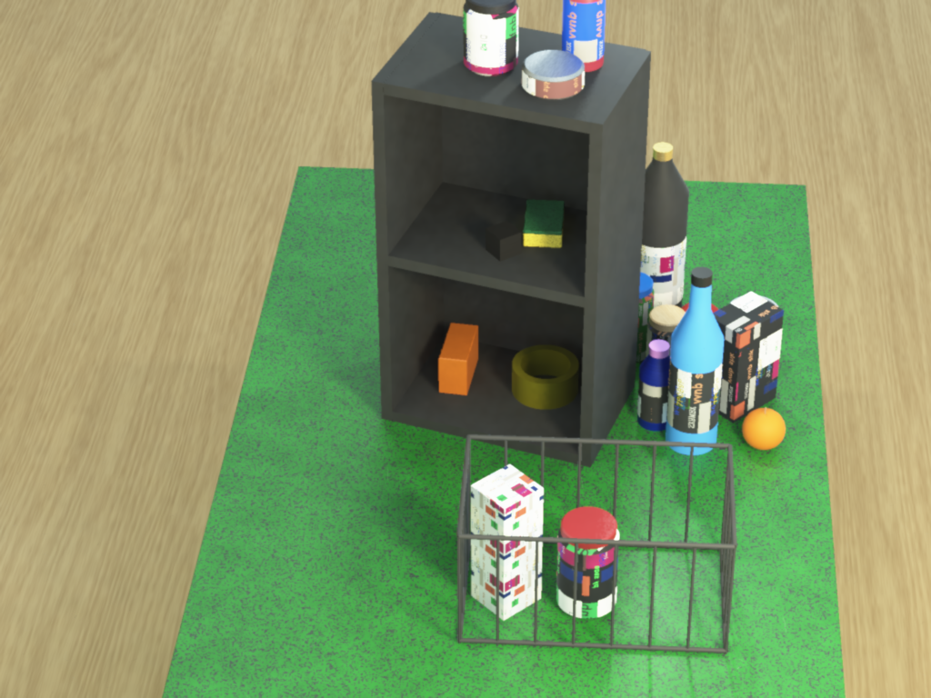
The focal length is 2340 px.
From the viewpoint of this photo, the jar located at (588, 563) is 312 centimeters away.
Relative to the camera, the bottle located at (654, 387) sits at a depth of 347 centimeters.
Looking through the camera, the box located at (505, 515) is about 307 centimeters away.
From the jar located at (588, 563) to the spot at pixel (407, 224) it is 61 centimeters.
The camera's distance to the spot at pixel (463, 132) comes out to 346 centimeters.
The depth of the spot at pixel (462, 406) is 354 centimeters.
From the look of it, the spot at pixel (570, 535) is 311 centimeters from the camera.
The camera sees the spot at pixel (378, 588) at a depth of 324 centimeters.
